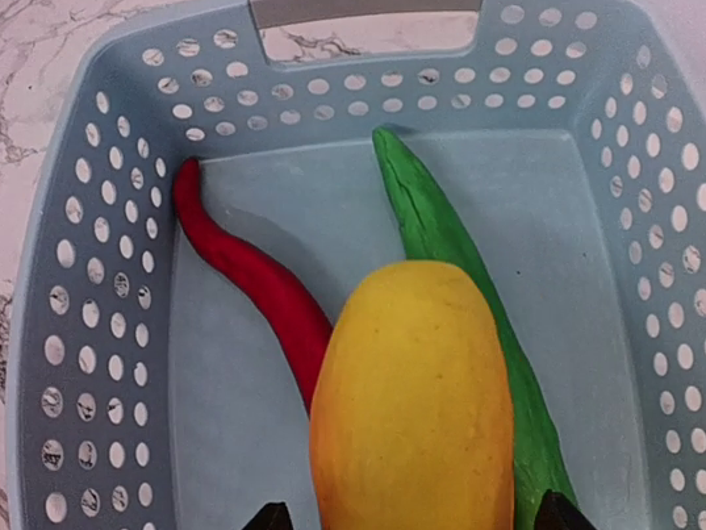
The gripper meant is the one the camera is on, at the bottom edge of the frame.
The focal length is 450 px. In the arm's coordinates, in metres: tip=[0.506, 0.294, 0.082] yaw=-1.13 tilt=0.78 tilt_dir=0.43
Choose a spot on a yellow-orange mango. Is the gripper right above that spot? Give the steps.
Yellow-orange mango: at (408, 430)
Where the gripper would land: (414, 521)
Gap right in the picture ≈ -0.001 m
Gap up in the picture ≈ 0.021 m
Picture right, in the arm's axes = (cos(yaw), sin(yaw)) = (cos(-1.13), sin(-1.13)) = (0.427, -0.904)
Picture up, in the arm's axes = (-sin(yaw), cos(yaw)) = (0.904, 0.427)
Move = gap right × picture right + gap up × picture up = -0.001 × (0.427, -0.904) + 0.021 × (0.904, 0.427) = (0.019, 0.010) m
Goal = tip + move = (0.506, 0.294) + (0.019, 0.010) = (0.525, 0.304) m
Length of the move = √(0.019² + 0.010²) = 0.021 m
Lined up (within 0.02 m)? 0.021 ≥ 0.02, so no
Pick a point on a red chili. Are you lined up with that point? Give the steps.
Red chili: at (250, 279)
Where the gripper would land: (414, 521)
Gap right in the picture ≈ -0.060 m
Gap up in the picture ≈ 0.077 m
Picture right, in the arm's axes = (cos(yaw), sin(yaw)) = (cos(-1.13), sin(-1.13)) = (0.427, -0.904)
Picture up, in the arm's axes = (-sin(yaw), cos(yaw)) = (0.904, 0.427)
Move = gap right × picture right + gap up × picture up = -0.060 × (0.427, -0.904) + 0.077 × (0.904, 0.427) = (0.044, 0.087) m
Goal = tip + move = (0.506, 0.294) + (0.044, 0.087) = (0.550, 0.381) m
Length of the move = √(0.044² + 0.087²) = 0.097 m
Lined up (within 0.02 m)? 0.097 ≥ 0.02, so no
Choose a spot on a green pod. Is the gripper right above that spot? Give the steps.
Green pod: at (441, 233)
Where the gripper would land: (414, 521)
Gap right in the picture ≈ 0.012 m
Gap up in the picture ≈ 0.091 m
Picture right, in the arm's axes = (cos(yaw), sin(yaw)) = (cos(-1.13), sin(-1.13)) = (0.427, -0.904)
Picture up, in the arm's axes = (-sin(yaw), cos(yaw)) = (0.904, 0.427)
Move = gap right × picture right + gap up × picture up = 0.012 × (0.427, -0.904) + 0.091 × (0.904, 0.427) = (0.087, 0.028) m
Goal = tip + move = (0.506, 0.294) + (0.087, 0.028) = (0.593, 0.322) m
Length of the move = √(0.087² + 0.028²) = 0.091 m
Lined up (within 0.02 m)? 0.091 ≥ 0.02, so no
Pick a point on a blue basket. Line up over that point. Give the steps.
Blue basket: at (362, 3)
Where the gripper would land: (414, 521)
Gap right in the picture ≈ -0.016 m
Gap up in the picture ≈ 0.154 m
Picture right, in the arm's axes = (cos(yaw), sin(yaw)) = (cos(-1.13), sin(-1.13)) = (0.427, -0.904)
Picture up, in the arm's axes = (-sin(yaw), cos(yaw)) = (0.904, 0.427)
Move = gap right × picture right + gap up × picture up = -0.016 × (0.427, -0.904) + 0.154 × (0.904, 0.427) = (0.132, 0.080) m
Goal = tip + move = (0.506, 0.294) + (0.132, 0.080) = (0.638, 0.374) m
Length of the move = √(0.132² + 0.080²) = 0.154 m
Already lined up (within 0.02 m)? 0.154 ≥ 0.02, so no
